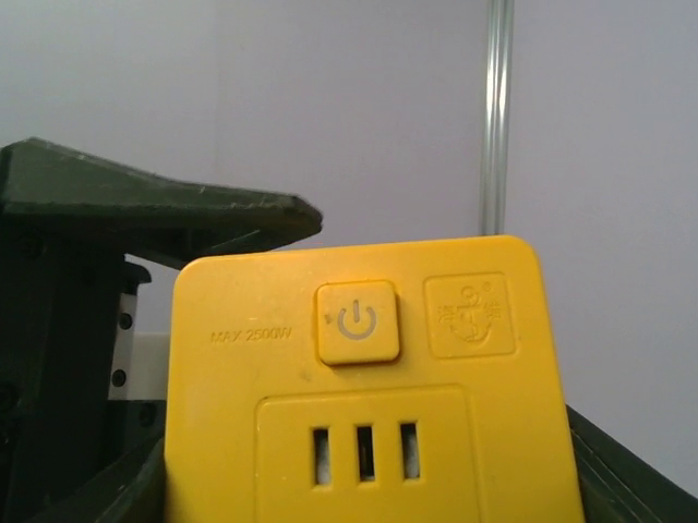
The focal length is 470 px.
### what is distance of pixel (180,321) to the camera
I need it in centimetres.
7.2 cm.

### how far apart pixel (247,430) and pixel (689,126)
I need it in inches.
24.2 in.

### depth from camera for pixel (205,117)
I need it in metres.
0.558 m.

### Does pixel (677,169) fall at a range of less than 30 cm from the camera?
No.

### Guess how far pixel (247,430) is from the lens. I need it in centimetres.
6.6 cm.

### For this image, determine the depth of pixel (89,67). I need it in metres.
0.501 m.

